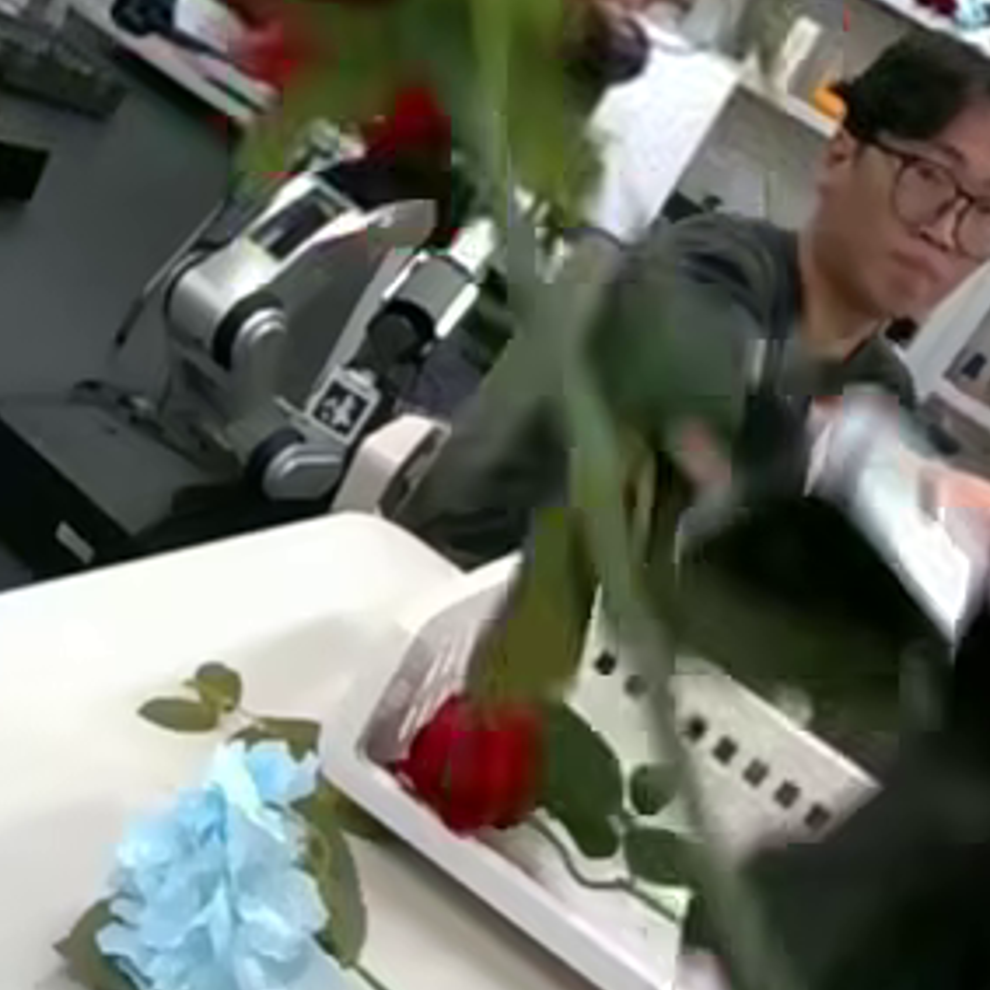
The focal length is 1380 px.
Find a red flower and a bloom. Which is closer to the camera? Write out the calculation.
Red flower: pixel (463, 764), depth ~ 72.1 cm
Bloom: pixel (225, 911), depth ~ 52.7 cm
Depths: 52.7 < 72.1
Closer to the camera: bloom
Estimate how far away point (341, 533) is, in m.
1.090
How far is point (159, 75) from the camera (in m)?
5.778
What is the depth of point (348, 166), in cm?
227.8
